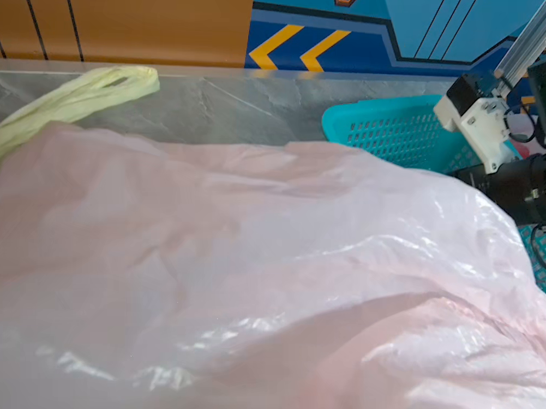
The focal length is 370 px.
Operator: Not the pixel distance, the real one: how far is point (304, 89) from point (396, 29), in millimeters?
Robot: ~201 millimeters
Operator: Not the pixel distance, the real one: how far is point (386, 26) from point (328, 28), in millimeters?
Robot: ~105 millimeters
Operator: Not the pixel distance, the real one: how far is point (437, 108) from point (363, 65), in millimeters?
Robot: ~335 millimeters
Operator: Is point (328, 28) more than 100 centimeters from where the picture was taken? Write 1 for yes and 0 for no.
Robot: 0
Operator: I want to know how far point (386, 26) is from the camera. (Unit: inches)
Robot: Around 23 inches.
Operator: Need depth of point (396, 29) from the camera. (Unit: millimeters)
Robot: I'd say 607 millimeters.
